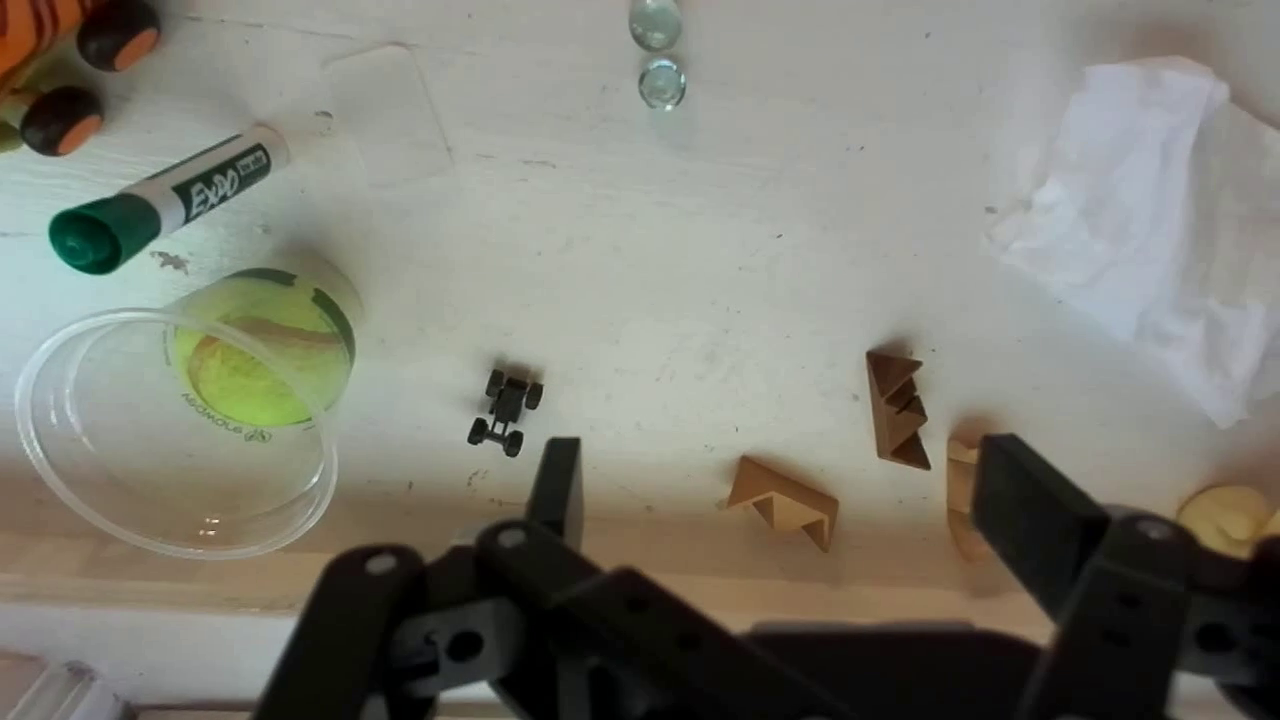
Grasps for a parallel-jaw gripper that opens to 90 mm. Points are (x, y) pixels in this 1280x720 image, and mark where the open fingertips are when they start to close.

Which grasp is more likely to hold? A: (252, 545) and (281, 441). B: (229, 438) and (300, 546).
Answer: B

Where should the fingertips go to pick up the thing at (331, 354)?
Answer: [[52, 305], [159, 373]]

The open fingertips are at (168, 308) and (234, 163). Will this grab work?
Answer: No

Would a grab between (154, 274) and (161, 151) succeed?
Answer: Yes

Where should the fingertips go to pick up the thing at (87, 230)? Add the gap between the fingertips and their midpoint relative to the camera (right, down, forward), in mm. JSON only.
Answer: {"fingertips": [[113, 283], [166, 127]], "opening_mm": 55, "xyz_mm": [-148, -46, 215]}

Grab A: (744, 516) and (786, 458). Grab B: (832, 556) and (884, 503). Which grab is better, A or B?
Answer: A

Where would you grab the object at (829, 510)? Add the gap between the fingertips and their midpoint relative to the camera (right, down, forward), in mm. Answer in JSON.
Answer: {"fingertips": [[760, 524], [807, 466]], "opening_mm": 43, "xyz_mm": [73, 69, 385]}

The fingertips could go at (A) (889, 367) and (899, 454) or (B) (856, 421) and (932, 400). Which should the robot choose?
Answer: B

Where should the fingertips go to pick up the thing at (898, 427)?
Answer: [[852, 418], [936, 398]]

